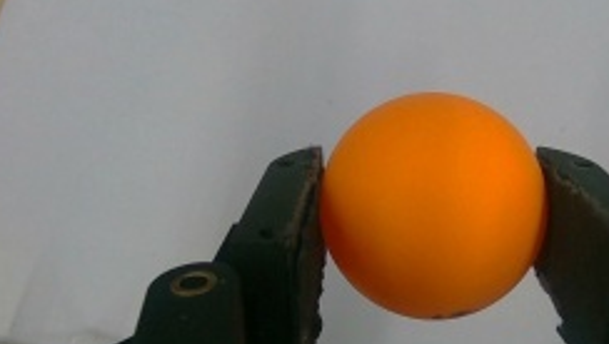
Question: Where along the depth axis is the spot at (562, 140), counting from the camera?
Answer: 26.5 centimeters.

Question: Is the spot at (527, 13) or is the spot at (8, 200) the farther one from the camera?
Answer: The spot at (8, 200).

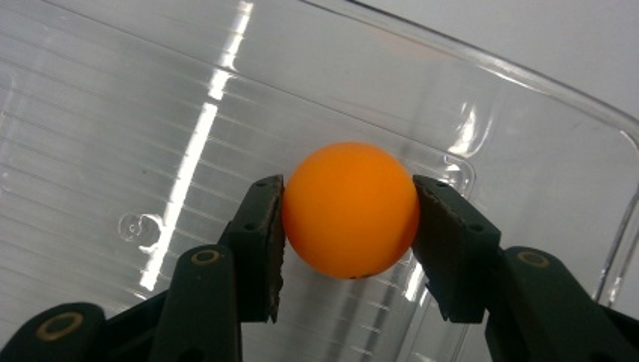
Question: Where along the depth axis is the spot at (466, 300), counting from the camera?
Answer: 7.3 centimeters.

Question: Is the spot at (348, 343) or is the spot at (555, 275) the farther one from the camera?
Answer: The spot at (348, 343).

